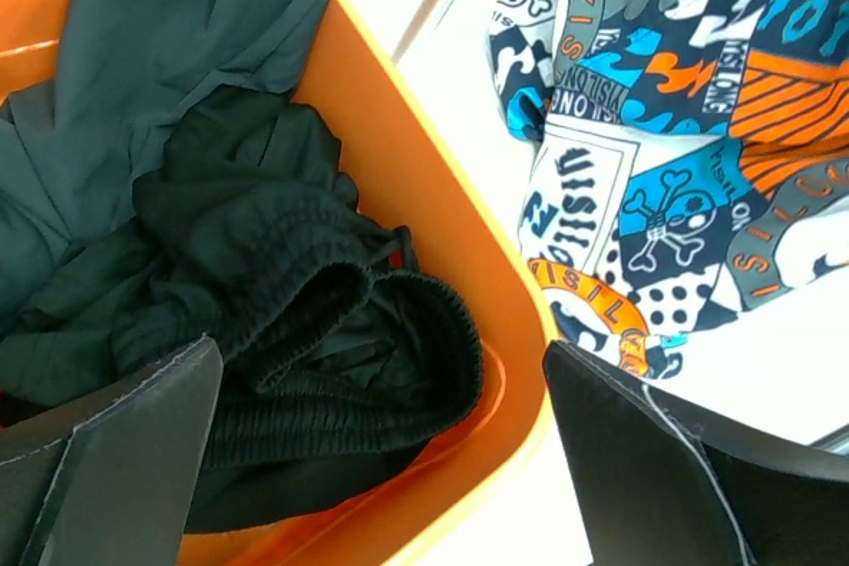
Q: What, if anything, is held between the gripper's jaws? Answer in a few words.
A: Nothing; the jaws are open
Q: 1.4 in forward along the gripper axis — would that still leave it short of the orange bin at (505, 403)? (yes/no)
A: Yes.
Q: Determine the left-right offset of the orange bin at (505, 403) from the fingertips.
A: Right: 2.5 in.
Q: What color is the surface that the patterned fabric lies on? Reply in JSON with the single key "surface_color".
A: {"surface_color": "white"}
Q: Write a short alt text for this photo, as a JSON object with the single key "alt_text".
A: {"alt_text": "An open gripper above an orange bin of dark clothing, with a colorful patterned garment lying on a white surface beside it"}
